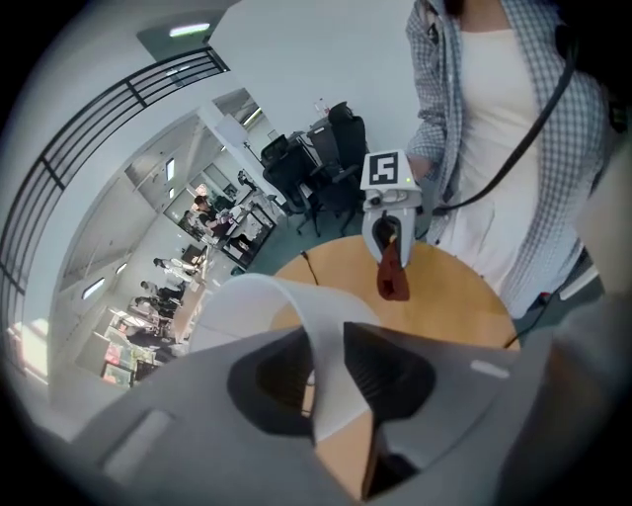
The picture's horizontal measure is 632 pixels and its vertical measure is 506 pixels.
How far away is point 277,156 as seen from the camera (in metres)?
1.146

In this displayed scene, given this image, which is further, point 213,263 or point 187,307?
point 213,263

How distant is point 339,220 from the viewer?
1796mm

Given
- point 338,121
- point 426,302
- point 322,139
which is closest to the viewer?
point 426,302

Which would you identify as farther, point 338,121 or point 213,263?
point 213,263

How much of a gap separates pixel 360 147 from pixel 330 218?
967 millimetres

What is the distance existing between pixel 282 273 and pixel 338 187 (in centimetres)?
103.3

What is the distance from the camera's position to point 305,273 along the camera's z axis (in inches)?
23.78

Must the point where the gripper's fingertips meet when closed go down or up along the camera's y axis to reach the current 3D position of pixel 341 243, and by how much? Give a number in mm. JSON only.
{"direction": "up", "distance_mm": 91}

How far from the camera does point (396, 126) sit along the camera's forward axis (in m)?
1.391

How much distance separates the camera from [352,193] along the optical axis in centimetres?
135.6

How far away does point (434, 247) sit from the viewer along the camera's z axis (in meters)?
0.392

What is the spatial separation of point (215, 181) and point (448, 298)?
6172 millimetres

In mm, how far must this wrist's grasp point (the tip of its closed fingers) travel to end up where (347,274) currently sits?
405

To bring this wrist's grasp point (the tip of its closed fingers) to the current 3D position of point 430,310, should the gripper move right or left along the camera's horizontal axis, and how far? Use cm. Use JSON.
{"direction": "right", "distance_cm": 26.7}

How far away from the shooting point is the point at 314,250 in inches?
25.99

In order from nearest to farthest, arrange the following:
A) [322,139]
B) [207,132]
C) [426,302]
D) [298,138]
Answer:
[426,302] < [322,139] < [298,138] < [207,132]

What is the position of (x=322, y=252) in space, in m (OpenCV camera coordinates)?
(0.003, -0.001, 0.628)

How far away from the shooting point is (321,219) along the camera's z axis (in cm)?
196.9

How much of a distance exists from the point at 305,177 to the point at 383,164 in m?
1.469

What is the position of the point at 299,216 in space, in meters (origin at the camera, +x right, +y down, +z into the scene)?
(-0.348, -0.567, 2.296)

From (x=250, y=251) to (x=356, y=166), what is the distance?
2.157m

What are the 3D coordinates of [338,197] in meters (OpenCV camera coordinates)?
(0.162, -0.547, 1.403)

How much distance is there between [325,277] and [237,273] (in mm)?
2467

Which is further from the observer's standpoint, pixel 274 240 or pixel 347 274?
pixel 274 240

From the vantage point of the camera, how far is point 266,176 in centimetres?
120.0

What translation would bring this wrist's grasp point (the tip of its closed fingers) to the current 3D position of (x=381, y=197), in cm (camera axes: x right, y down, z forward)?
(9.2, -14.6, 12.0)
